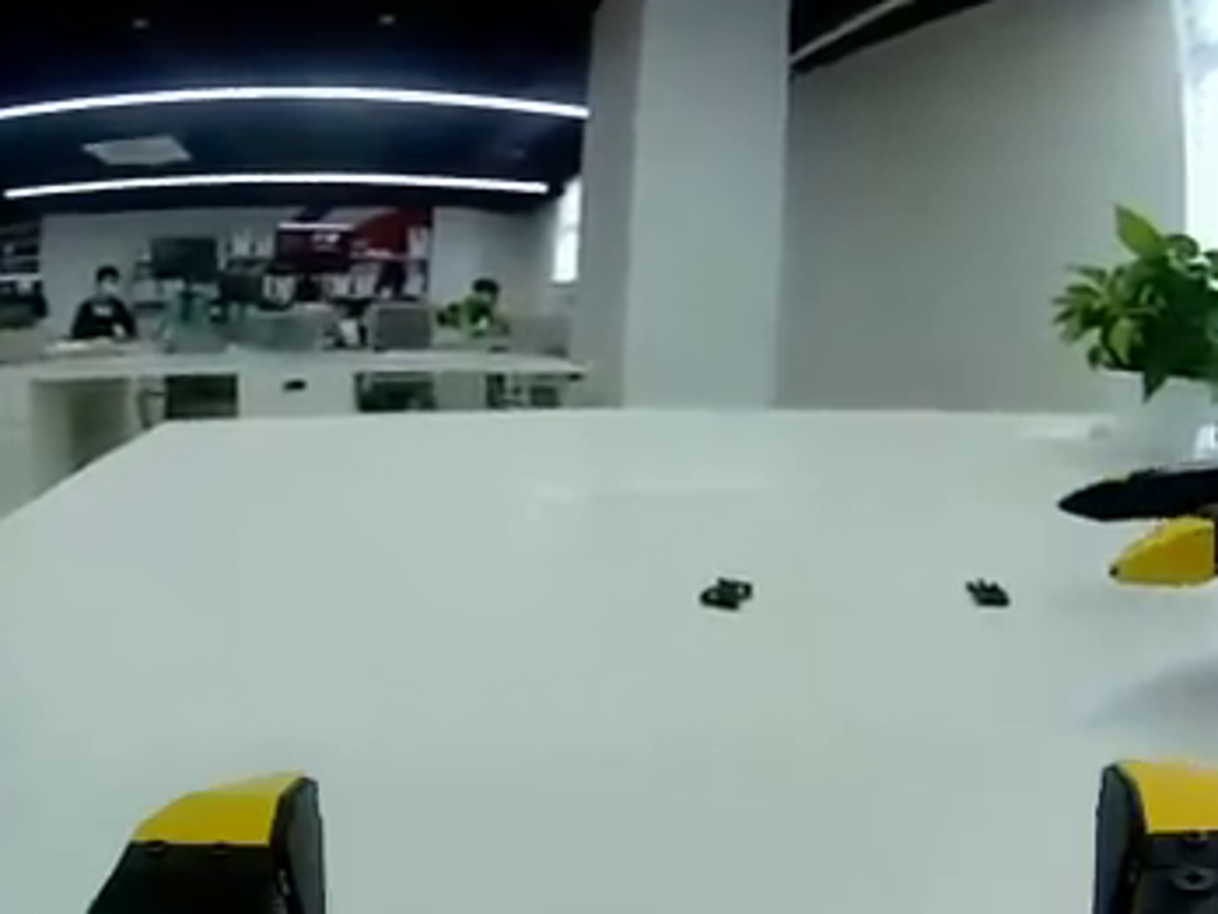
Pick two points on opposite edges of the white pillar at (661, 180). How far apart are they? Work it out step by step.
Real span ≈ 88.9 cm
Edges: (583, 177), (786, 187)
Apparent span = √((786 - 583)² + (187 - 177)²) = 203 px
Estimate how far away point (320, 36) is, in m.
3.412
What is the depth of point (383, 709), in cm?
23.9
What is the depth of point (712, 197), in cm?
297.6
